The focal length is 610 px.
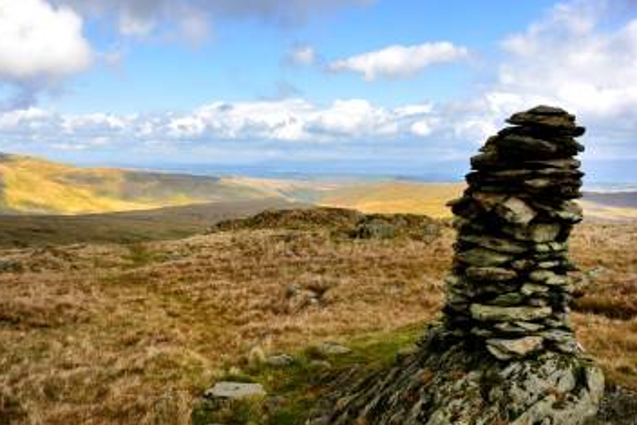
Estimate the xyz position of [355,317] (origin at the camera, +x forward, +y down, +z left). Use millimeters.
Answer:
(30092, 5219, -1790)

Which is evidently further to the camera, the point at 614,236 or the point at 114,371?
the point at 614,236

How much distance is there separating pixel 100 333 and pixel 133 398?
11.1 meters

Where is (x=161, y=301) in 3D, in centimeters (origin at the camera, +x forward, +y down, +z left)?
(3775, 564, 993)

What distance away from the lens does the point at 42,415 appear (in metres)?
17.7

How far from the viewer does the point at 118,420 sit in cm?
1716

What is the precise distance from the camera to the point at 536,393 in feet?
45.2

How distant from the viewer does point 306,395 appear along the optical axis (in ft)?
62.9

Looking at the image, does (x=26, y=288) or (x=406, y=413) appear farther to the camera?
(x=26, y=288)

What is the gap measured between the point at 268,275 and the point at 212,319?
40.4ft

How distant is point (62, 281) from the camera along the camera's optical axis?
43896 mm

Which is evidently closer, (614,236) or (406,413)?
(406,413)

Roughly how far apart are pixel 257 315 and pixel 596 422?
2089 centimetres

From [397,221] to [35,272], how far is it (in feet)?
146

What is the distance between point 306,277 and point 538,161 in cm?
2687

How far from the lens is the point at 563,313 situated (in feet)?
51.9

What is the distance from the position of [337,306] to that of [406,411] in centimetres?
1809

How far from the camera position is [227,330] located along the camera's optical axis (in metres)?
29.6

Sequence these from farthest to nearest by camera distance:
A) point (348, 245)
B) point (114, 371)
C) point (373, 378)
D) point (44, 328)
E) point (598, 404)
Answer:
1. point (348, 245)
2. point (44, 328)
3. point (114, 371)
4. point (373, 378)
5. point (598, 404)

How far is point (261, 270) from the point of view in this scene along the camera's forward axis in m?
47.1

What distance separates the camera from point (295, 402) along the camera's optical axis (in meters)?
18.6

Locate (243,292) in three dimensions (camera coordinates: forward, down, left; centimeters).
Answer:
(3800, 506, 479)

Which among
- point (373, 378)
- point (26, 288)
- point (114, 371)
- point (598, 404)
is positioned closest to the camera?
point (598, 404)
